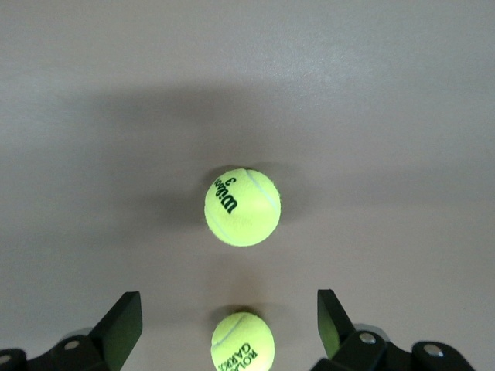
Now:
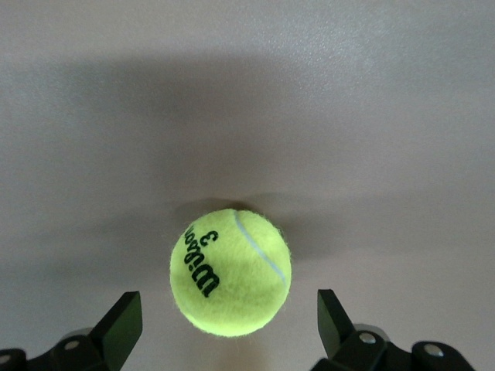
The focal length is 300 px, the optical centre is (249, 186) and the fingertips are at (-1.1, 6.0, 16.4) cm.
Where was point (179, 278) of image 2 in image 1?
[212, 206]
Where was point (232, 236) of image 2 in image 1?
[244, 180]
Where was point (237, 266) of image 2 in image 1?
[247, 196]
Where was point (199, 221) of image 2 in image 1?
[223, 175]
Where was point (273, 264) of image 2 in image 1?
[268, 197]
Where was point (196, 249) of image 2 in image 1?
[222, 187]
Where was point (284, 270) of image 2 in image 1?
[275, 201]
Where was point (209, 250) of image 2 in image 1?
[231, 187]
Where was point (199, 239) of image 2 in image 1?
[224, 182]
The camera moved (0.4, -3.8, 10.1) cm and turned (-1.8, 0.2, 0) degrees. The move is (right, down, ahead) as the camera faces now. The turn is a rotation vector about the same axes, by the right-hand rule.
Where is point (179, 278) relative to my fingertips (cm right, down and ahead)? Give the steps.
In image 1: (212, 206)
Lens distortion: small
Corrected for the turn = (212, 206) rotated by (1.8, -0.2, 0) degrees = (211, 197)
Shift in y = 197 − 278 = -81 px
Pixels from centre = 197 − 186 = 11 px
Depth = (focal length × move down − pixels from centre × move ahead) ÷ shift = (300 × (-3.8) − 11 × 10.1) ÷ (-81) = (-1140 − 111.1) ÷ (-81) = -1251.1 ÷ (-81) = 15.4 cm
Right of the camera = (x − centre x) × depth ÷ focal length = (179 − 249) × 15.4 ÷ 300 = -3.6 cm
Down from the camera = (y − centre y) × depth ÷ focal length = (278 − 186) × 15.4 ÷ 300 = 4.7 cm
Offset = (right, down, depth) − fingertips = (-3.6, 4.7, 15.4) − (-1.1, 6.0, 16.4) = (-2.5, -1.3, -1.0) cm
Between the fingers? maybe
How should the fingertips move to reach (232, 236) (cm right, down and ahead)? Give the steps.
In image 1: (244, 180)
Lens distortion: small
Corrected for the turn = (244, 180) rotated by (1.8, -0.2, 0) degrees = (243, 171)
Shift in y = 171 − 236 = -65 px
Pixels from centre = 171 − 186 = -15 px
Depth = (focal length × move down − pixels from centre × move ahead) ÷ shift = (300 × (-3.8) − (-15) × 10.1) ÷ (-65) = (-1140 − (-151.5)) ÷ (-65) = -988.5 ÷ (-65) = 15.2 cm
Right of the camera = (x − centre x) × depth ÷ focal length = (232 − 249) × 15.2 ÷ 300 = -0.9 cm
Down from the camera = (y − centre y) × depth ÷ focal length = (236 − 186) × 15.2 ÷ 300 = 2.5 cm
Offset = (right, down, depth) − fingertips = (-0.9, 2.5, 15.2) − (-1.1, 6.0, 16.4) = (0.2, -3.5, -1.2) cm
Between the fingers? no
